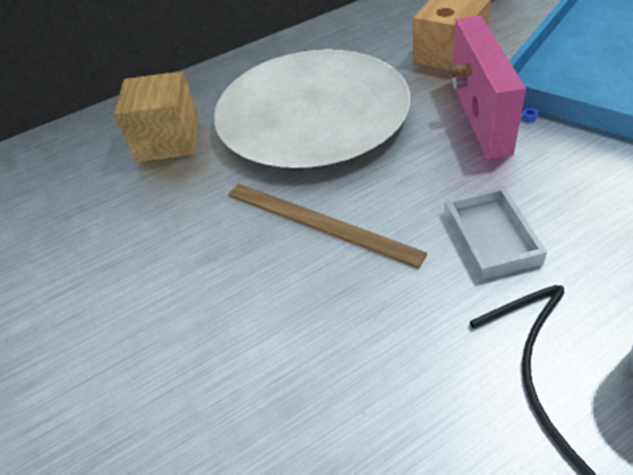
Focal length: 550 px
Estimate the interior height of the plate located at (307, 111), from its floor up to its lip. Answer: 0.014 m.
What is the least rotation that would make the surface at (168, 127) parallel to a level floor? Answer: 90°.
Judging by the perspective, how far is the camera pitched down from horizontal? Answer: 48°.
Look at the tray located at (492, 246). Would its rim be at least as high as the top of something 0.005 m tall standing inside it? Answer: Yep.
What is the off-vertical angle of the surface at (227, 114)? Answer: 64°.
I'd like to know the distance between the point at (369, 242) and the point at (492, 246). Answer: 0.096 m.
